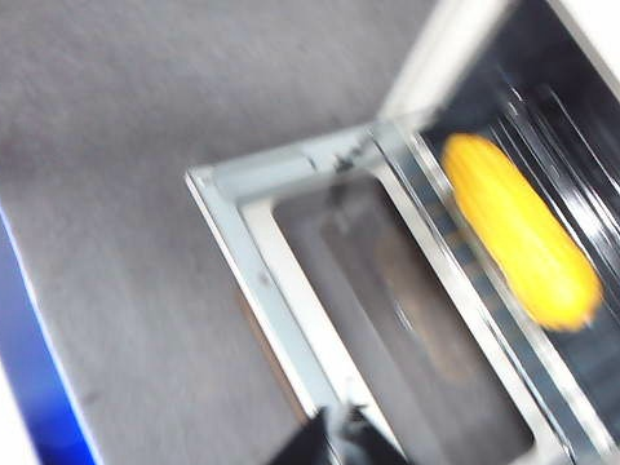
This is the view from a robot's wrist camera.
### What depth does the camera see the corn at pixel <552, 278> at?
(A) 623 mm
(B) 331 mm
B

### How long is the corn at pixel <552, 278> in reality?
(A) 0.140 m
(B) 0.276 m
A

